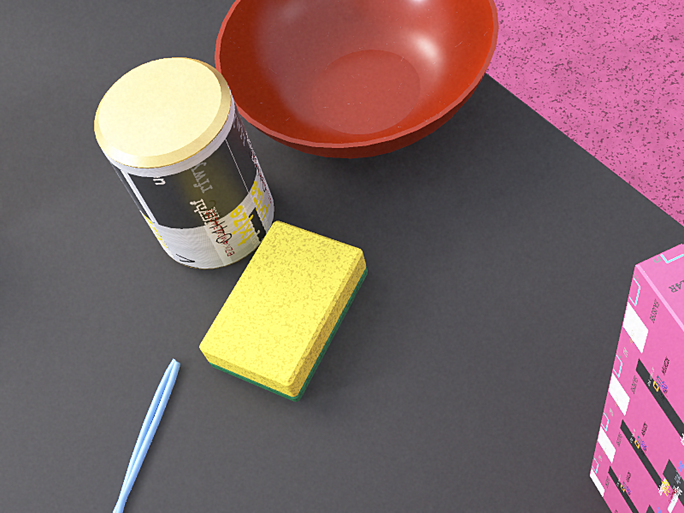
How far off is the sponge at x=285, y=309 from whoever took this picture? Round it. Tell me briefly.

Somewhere near 0.50 m.

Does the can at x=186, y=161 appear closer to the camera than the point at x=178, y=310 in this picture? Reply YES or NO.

YES

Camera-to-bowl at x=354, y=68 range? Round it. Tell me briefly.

Somewhere near 0.61 m.

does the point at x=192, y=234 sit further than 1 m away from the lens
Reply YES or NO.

NO

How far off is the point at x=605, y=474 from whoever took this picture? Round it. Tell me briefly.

I'd estimate 0.42 m.

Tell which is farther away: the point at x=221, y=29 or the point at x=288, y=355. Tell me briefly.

The point at x=221, y=29 is further.

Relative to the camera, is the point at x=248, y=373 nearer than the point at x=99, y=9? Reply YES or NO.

YES

